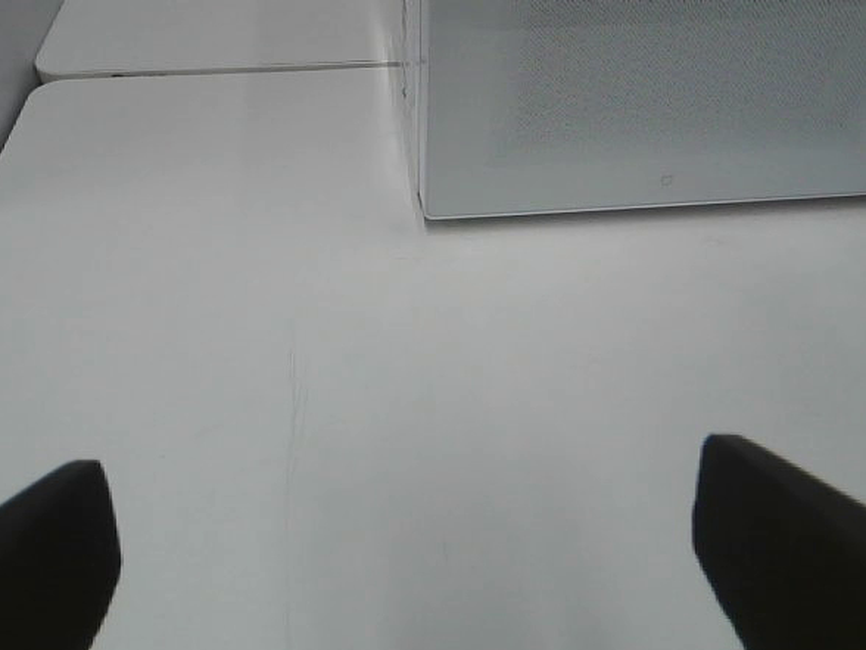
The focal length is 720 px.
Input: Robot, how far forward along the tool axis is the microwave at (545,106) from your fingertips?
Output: approximately 15.1 in
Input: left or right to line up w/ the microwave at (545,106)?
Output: right
